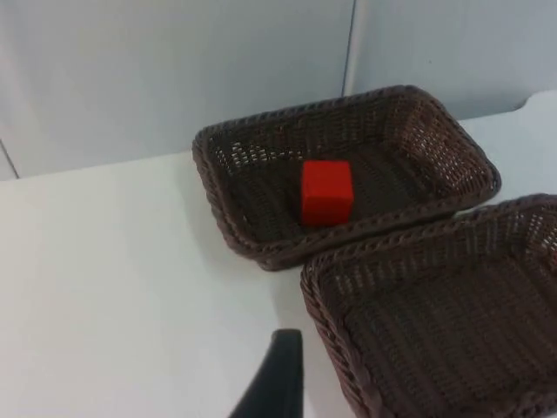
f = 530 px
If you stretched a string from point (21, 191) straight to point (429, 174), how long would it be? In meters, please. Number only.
0.469
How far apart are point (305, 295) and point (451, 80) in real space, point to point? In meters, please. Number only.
0.393
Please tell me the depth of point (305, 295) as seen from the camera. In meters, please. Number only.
0.463
